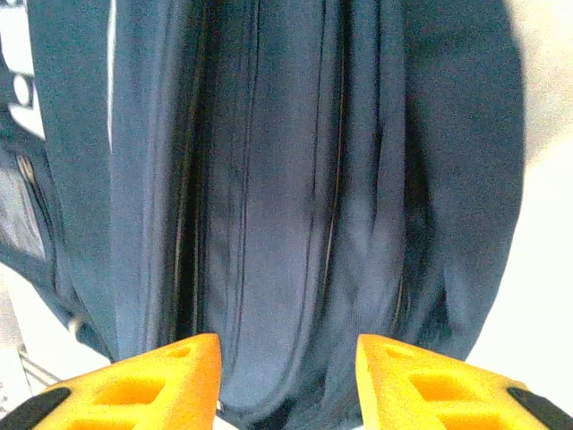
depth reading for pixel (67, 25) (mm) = 178
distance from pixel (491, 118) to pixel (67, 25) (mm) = 202
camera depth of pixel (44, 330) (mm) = 568
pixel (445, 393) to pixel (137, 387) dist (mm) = 64
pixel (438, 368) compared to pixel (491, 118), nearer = pixel (438, 368)
